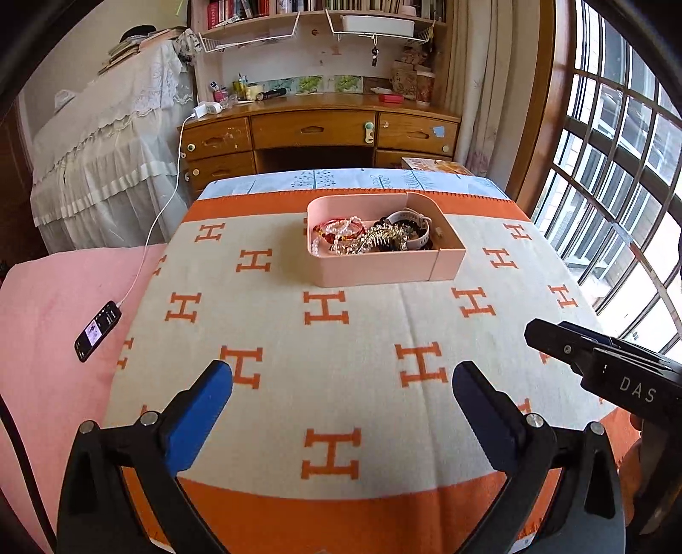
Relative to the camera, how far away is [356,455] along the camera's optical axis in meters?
0.179

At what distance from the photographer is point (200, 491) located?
14.8cm

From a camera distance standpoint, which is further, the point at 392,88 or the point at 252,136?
the point at 392,88

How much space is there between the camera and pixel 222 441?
0.182 meters

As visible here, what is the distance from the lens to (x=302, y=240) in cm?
35.3

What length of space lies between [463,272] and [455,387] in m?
0.242

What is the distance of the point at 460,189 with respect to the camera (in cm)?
47.3

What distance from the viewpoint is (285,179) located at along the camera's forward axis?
48.8 cm

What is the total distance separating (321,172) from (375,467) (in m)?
0.513

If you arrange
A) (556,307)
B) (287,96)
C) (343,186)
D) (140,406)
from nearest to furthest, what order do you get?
(140,406) → (556,307) → (343,186) → (287,96)

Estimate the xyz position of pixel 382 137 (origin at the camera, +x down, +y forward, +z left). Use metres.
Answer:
(-0.592, 0.895, -0.168)

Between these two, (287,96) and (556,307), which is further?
(287,96)

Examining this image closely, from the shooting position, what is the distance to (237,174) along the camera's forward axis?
100.9 cm

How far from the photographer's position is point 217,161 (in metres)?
0.947

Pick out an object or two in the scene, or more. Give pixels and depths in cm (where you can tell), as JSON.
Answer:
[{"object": "barred window", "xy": [618, 171]}, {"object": "wooden desk", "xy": [320, 128], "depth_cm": 87.3}, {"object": "phone", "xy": [97, 330]}, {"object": "pink tray", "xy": [384, 269], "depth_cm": 28.1}]

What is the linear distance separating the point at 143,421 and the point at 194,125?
3.823 feet

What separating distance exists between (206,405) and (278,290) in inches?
8.49

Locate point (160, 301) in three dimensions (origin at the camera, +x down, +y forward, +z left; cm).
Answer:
(1.6, 28.1, 22.9)
